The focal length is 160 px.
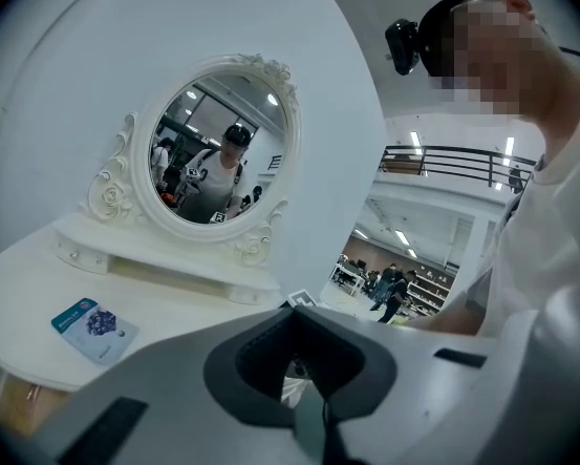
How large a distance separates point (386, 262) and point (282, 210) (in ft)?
18.37

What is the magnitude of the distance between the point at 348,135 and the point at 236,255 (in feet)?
2.68

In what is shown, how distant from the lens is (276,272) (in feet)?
2.42

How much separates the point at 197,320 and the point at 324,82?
1025 mm

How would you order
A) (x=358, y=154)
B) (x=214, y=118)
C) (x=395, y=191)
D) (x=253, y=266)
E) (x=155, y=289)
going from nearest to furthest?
(x=155, y=289)
(x=214, y=118)
(x=253, y=266)
(x=358, y=154)
(x=395, y=191)

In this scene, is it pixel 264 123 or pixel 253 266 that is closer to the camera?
pixel 264 123

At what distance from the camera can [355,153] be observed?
815 millimetres

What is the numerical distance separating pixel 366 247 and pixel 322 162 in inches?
214.33

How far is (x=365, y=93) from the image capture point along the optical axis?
0.72 m

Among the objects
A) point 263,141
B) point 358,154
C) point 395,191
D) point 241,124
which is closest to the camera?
point 241,124

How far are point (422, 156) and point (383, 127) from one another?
96.26 inches

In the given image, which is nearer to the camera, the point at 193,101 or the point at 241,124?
the point at 193,101

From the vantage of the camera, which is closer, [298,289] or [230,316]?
[230,316]

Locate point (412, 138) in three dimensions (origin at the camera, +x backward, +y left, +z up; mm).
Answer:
(-3608, -3708, 2847)

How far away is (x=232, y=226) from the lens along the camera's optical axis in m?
0.56

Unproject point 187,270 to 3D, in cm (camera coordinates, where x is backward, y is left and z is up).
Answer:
(-40.4, 29.3, -10.9)

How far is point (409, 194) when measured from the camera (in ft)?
7.79

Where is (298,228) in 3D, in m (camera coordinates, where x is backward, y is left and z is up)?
(-0.738, -0.039, 0.020)

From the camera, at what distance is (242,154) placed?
1.724 ft

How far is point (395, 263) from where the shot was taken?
472.1cm

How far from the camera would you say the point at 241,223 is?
1.873 ft

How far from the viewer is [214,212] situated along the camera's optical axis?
0.53 metres

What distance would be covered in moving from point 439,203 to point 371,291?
4059mm
